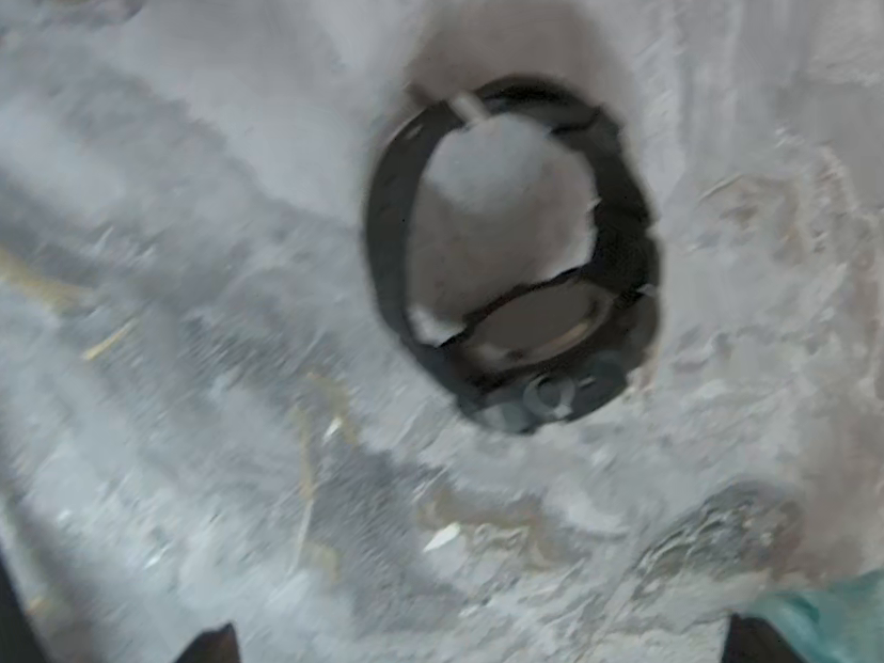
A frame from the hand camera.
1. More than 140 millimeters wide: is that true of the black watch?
nope
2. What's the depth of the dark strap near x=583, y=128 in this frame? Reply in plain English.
It's 171 millimeters away.
